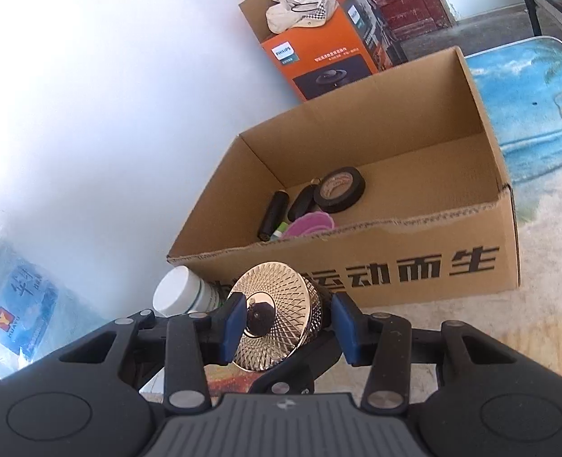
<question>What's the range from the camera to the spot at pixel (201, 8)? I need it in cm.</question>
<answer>Somewhere near 122 centimetres.</answer>
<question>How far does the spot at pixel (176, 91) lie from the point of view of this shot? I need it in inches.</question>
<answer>43 inches.</answer>
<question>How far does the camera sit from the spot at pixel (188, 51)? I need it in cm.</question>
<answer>Looks like 116 centimetres.</answer>
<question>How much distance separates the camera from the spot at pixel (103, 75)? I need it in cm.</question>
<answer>About 88 centimetres.</answer>
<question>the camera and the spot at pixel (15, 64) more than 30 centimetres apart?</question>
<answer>yep</answer>
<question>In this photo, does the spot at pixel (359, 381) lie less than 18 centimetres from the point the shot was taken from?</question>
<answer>nope</answer>
